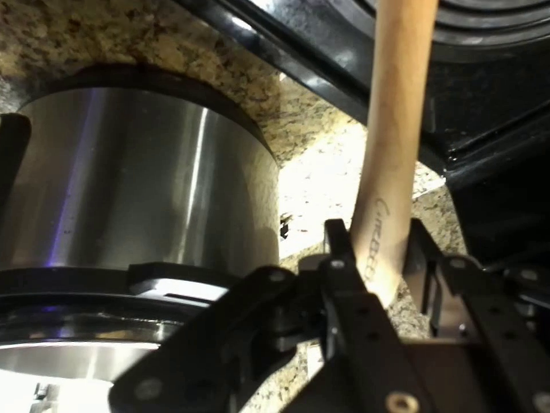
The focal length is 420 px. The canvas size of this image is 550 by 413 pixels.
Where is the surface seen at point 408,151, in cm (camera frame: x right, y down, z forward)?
(4.8, -2.0, 14.9)

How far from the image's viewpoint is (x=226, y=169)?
1.015ft

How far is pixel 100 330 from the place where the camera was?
0.24 meters

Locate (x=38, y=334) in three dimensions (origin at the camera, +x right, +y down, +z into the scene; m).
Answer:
(-0.128, 0.070, 0.238)

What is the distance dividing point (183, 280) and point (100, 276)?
48 millimetres

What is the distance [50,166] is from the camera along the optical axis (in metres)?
0.28

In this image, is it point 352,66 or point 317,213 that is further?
point 317,213

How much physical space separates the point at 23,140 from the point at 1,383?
125.2 centimetres

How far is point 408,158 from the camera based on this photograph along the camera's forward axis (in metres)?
0.15

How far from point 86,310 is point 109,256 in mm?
31

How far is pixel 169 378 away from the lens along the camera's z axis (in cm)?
8.4

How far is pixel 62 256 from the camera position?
0.24 meters

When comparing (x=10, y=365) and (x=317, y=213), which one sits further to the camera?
(x=317, y=213)

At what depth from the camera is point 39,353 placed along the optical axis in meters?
0.36

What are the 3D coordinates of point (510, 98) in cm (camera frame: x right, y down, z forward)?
(16.5, -7.5, 28.5)

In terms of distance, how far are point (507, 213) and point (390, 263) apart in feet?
0.69

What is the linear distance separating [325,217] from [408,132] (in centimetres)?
40.8

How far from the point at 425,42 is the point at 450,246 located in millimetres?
350

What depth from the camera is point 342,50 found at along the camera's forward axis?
25.5 cm

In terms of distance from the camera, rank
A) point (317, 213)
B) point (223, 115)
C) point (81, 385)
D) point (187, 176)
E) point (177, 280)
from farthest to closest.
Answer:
point (317, 213) → point (81, 385) → point (223, 115) → point (187, 176) → point (177, 280)

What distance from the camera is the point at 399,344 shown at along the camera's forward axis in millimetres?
84

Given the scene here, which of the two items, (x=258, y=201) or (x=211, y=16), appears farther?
(x=258, y=201)

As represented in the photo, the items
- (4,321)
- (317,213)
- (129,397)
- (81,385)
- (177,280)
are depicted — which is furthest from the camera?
(317,213)
